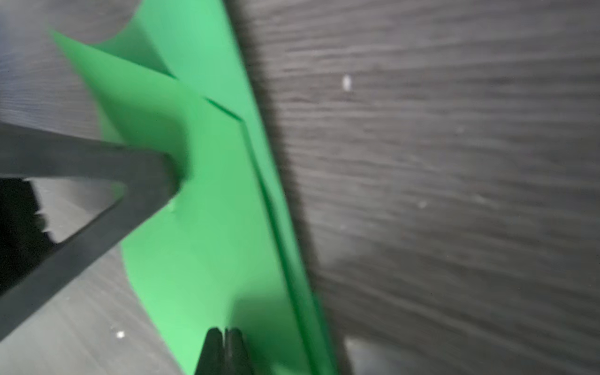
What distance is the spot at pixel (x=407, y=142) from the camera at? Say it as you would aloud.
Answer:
seven centimetres
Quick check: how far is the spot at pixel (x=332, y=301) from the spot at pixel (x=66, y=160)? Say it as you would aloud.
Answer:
eight centimetres
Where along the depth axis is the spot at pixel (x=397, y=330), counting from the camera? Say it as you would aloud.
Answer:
eight centimetres
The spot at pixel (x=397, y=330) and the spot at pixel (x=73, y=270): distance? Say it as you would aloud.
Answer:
nine centimetres
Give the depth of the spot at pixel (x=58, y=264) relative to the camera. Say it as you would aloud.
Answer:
eight centimetres
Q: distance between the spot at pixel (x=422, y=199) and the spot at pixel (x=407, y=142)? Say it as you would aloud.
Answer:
one centimetre
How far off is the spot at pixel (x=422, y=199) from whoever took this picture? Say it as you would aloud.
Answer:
seven centimetres
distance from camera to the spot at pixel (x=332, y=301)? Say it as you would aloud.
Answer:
eight centimetres
